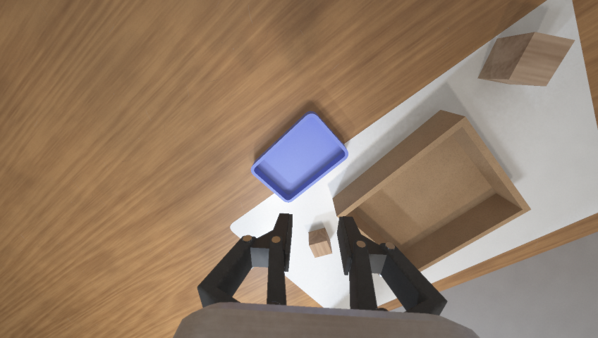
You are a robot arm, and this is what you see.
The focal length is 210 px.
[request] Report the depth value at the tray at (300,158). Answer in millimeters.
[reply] 248mm
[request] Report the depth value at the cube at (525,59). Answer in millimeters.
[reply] 173mm
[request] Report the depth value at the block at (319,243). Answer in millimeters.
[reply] 276mm
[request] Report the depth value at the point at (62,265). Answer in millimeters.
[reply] 338mm
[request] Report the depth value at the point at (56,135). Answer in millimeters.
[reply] 243mm
